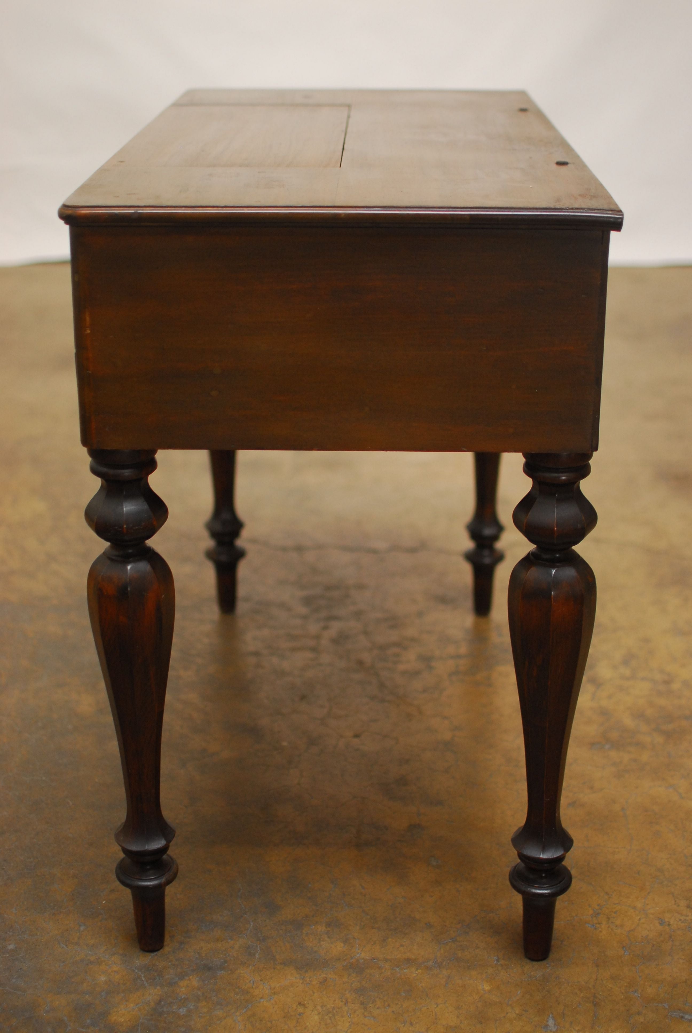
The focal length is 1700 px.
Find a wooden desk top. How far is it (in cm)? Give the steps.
Location: (346, 160)
Edge pixels: (68, 197), (594, 177)
Apparent size = √((594 − 68)² + (197 − 177)²) = 526 px
Real size ≈ 54.1 cm
Distance from the camera = focal length × real size / apparent size = 1700 × 54.1 / 526 = 174.8 cm
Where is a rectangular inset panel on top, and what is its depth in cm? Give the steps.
Location: (241, 138)
Edge pixels: (107, 163), (345, 132)
Apparent size = √((345 − 107)² + (163 − 132)²) = 240 px
Real size ≈ 26.8 cm
Distance from the camera = focal length × real size / apparent size = 1700 × 26.8 / 240 = 189.8 cm
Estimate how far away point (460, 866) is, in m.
1.952
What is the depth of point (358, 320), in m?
1.606
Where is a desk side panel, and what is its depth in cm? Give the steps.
Location: (341, 338)
Edge pixels: (77, 338), (602, 338)
Apparent size = 602 − 77 = 525 px
Real size ≈ 49.9 cm
Distance from the camera = focal length × real size / apparent size = 1700 × 49.9 / 525 = 161.6 cm
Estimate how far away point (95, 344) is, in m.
1.619
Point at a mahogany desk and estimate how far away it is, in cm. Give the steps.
Location: (339, 356)
Edge pixels: (333, 96), (532, 958)
Apparent size = √((532 − 333)² + (958 − 96)²) = 885 px
Real size ≈ 85.1 cm
Distance from the camera = focal length × real size / apparent size = 1700 × 85.1 / 885 = 163.5 cm
